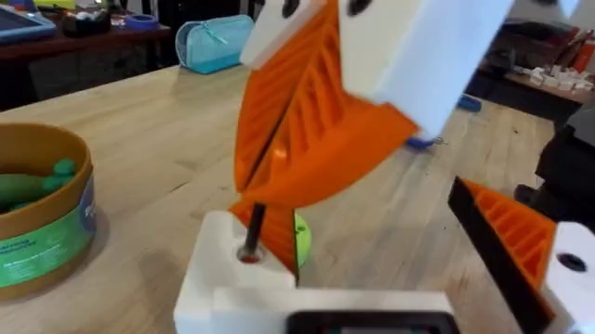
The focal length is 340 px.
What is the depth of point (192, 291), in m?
0.110
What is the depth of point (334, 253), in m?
0.369
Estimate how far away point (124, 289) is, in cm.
30.0
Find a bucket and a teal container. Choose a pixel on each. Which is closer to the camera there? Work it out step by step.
Bucket: at (42, 227), depth: about 24.8 cm
Teal container: at (212, 42), depth: about 72.8 cm
Compare the depths: 24.8 < 72.8
Closer to the camera: bucket
